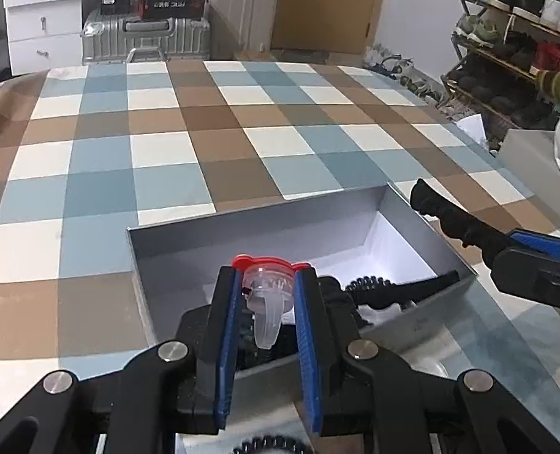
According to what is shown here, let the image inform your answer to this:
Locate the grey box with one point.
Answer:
[174,308]

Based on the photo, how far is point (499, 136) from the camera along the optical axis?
4.477 feet

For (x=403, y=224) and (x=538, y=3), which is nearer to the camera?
(x=403, y=224)

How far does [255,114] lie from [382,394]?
1.403 ft

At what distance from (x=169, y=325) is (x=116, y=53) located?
1.24 m

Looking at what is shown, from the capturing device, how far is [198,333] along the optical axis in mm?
92

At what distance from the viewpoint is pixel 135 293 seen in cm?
23.6

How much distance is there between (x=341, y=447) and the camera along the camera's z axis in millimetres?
182

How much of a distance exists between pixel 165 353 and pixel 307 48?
92.80 inches

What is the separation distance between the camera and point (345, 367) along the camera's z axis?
0.08m

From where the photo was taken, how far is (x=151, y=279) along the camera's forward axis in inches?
8.68

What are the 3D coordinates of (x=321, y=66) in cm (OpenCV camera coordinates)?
(7.9, -29.3, 64.8)

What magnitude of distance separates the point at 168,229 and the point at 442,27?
6.881ft

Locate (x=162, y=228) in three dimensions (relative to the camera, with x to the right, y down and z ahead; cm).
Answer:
(-6.4, 0.2, 20.0)

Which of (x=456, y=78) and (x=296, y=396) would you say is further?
(x=456, y=78)

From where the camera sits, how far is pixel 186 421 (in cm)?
6.9

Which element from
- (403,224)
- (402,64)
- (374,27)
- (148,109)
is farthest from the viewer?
(374,27)

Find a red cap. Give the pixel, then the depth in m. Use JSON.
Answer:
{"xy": [264, 295], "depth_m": 0.129}

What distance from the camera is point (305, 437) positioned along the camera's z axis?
0.18 meters

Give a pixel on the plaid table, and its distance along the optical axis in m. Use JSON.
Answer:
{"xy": [174, 148], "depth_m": 0.369}
